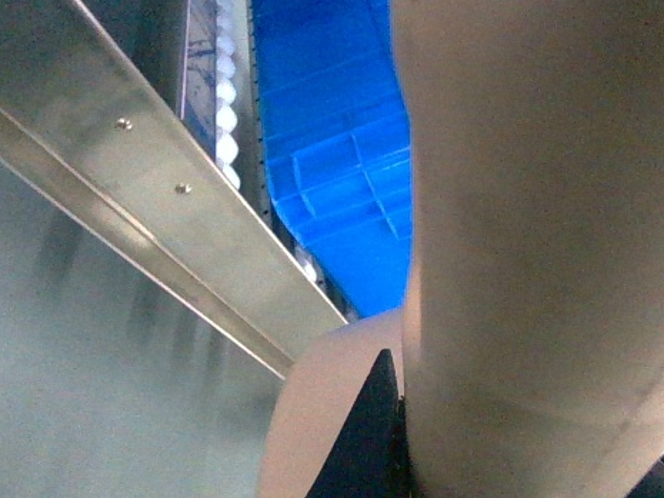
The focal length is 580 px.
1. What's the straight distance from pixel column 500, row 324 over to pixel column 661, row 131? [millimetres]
24 millimetres
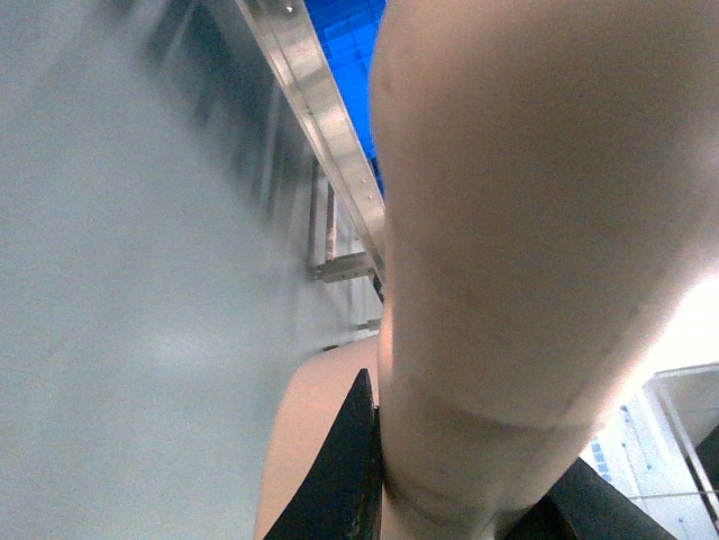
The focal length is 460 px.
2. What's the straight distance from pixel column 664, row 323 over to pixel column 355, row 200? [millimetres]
1041 millimetres
